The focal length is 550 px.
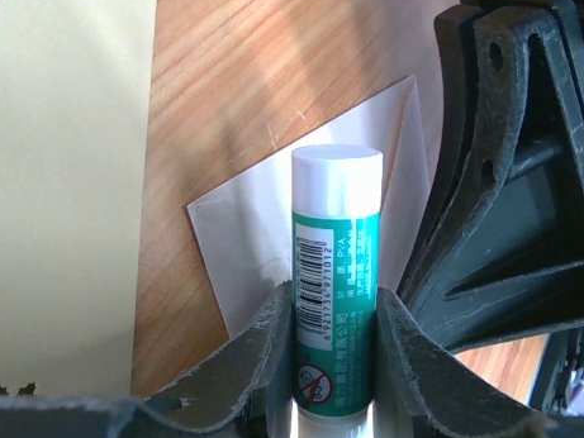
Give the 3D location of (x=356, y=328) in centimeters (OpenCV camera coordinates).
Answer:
(1.4, 2.4, 11.9)

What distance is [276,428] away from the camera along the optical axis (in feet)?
0.31

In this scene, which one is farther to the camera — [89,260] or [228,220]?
[228,220]

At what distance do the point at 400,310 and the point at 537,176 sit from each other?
0.07m

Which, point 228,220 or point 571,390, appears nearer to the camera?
point 228,220

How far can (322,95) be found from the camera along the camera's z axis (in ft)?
0.52

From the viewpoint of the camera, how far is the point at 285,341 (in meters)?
0.11

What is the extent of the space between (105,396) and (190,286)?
30mm

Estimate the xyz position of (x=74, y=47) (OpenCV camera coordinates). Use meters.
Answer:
(-0.037, -0.030, 0.099)

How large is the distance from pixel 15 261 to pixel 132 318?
0.03 m

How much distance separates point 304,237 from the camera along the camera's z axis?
0.375 feet

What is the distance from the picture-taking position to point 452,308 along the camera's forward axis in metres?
0.18

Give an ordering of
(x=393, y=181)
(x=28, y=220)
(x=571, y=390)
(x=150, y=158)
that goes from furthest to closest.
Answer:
(x=571, y=390)
(x=393, y=181)
(x=150, y=158)
(x=28, y=220)

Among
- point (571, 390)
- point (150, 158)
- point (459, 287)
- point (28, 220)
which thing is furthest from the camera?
point (571, 390)

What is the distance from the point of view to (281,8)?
142 millimetres

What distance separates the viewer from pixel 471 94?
162 millimetres

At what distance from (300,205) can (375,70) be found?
84 millimetres

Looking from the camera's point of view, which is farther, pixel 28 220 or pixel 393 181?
pixel 393 181

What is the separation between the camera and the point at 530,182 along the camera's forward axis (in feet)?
0.52

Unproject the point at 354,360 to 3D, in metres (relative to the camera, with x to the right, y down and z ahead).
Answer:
(0.014, 0.031, 0.120)

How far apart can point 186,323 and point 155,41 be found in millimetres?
62

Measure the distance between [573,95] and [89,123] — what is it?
114 mm

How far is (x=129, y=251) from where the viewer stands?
0.370 ft
